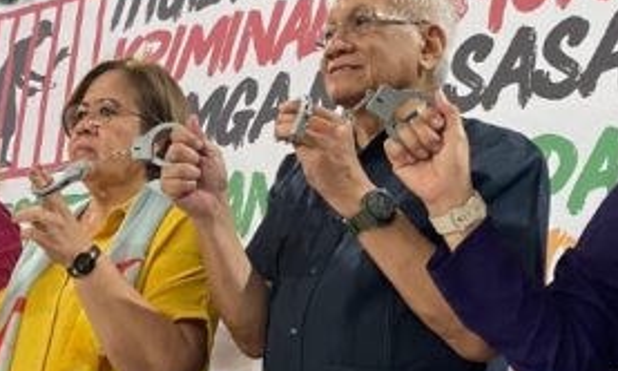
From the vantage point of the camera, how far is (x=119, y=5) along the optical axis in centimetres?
282

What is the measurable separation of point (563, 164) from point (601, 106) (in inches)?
4.4

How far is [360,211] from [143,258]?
397mm

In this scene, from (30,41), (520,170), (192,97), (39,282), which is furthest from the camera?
(30,41)

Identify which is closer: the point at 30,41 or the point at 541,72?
the point at 541,72

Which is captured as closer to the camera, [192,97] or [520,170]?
[520,170]

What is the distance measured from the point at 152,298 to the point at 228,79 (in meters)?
1.01

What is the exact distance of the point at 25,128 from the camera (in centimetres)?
297

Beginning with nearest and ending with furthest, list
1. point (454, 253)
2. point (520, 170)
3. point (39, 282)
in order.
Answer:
point (454, 253), point (520, 170), point (39, 282)

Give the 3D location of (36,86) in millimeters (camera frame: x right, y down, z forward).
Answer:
(-727, -265, 2974)

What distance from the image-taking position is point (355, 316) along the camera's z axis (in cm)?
140

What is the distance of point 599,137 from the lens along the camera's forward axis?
1.89 m

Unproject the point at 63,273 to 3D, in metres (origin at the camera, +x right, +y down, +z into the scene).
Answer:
(-0.36, 0.13, 1.67)

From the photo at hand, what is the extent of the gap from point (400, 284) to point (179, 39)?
1.43m

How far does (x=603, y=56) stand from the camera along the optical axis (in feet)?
6.27

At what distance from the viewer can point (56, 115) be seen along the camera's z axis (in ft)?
9.51

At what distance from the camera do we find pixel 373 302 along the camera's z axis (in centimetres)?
140

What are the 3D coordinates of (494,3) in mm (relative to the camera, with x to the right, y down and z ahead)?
(335, -331, 2077)

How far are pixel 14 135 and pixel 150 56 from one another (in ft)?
1.81

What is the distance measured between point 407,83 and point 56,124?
1.55 meters

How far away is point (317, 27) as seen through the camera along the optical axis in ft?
7.63

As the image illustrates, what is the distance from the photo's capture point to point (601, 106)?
1.89 meters

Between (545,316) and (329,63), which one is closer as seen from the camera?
(545,316)
